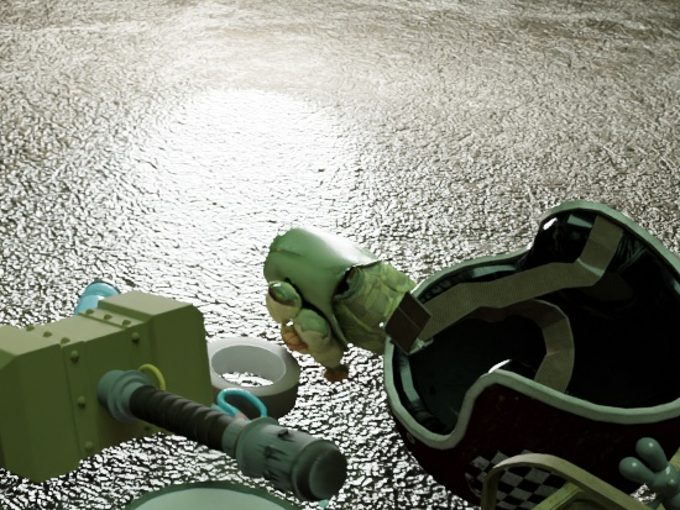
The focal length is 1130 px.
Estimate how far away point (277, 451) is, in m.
0.91
